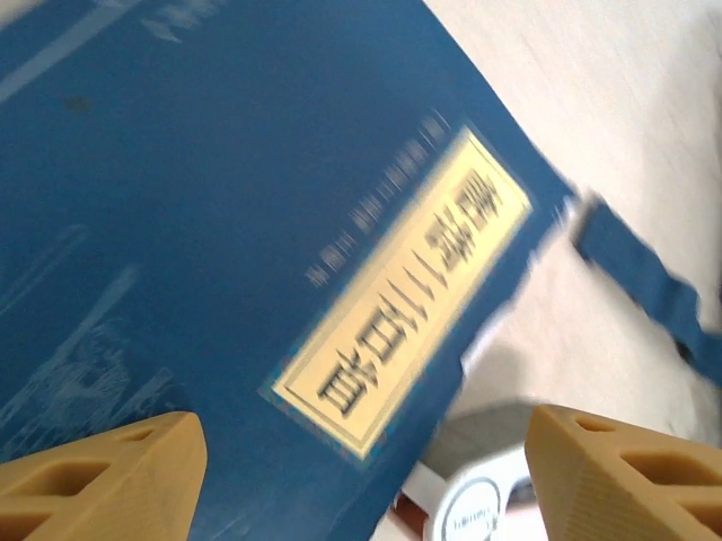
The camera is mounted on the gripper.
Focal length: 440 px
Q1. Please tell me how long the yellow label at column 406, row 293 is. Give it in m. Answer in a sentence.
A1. The object referred to as the yellow label at column 406, row 293 is roughly 0.091 m long.

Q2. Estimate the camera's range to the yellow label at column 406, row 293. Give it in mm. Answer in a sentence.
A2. The yellow label at column 406, row 293 has a depth from the camera of 118 mm.

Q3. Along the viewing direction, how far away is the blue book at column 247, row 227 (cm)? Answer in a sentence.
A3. The camera sees the blue book at column 247, row 227 at a depth of 9.9 cm.

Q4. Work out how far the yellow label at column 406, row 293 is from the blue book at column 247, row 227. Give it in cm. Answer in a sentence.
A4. Going straight from the yellow label at column 406, row 293 to the blue book at column 247, row 227 covers 4.5 cm.

